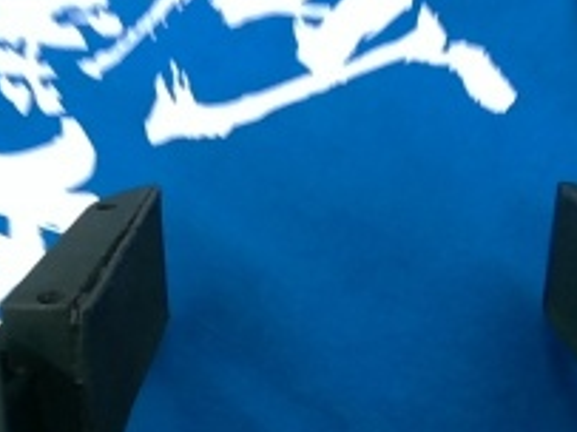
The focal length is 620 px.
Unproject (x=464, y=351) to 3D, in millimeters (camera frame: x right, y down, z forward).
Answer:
(26, 20, 92)

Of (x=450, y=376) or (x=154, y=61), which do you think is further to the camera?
(x=154, y=61)

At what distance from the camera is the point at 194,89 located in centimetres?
12.0

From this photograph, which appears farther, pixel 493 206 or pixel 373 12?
pixel 373 12

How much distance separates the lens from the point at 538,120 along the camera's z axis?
111 millimetres

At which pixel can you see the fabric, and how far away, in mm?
(351,254), 100 mm

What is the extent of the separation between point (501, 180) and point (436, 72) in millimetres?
28

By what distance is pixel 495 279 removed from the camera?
96mm

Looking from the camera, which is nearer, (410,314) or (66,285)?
(66,285)

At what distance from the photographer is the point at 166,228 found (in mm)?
102

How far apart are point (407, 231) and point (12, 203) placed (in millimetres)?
69

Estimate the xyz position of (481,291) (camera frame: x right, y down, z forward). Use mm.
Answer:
(30, 12, 96)

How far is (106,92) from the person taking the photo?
117 mm

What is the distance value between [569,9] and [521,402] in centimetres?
8.6

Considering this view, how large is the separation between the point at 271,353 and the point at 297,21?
0.238ft

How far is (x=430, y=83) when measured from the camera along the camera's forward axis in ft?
0.387

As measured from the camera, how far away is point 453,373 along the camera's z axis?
0.091 metres

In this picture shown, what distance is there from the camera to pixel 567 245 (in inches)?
3.49
